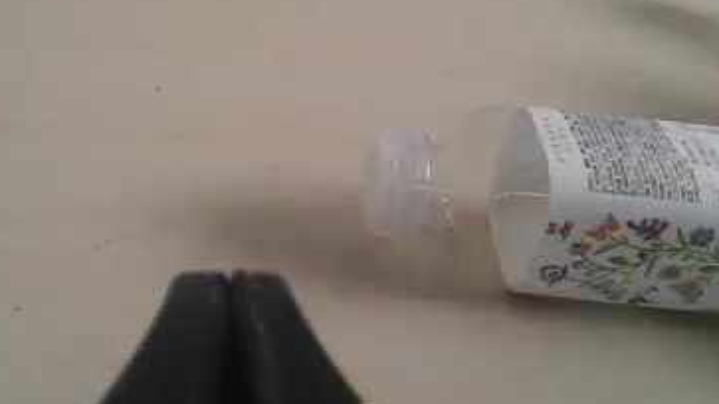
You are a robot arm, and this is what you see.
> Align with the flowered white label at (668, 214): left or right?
right
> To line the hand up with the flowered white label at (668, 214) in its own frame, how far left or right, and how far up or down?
150 mm right; 89 mm down
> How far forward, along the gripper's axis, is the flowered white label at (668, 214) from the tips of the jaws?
201 mm
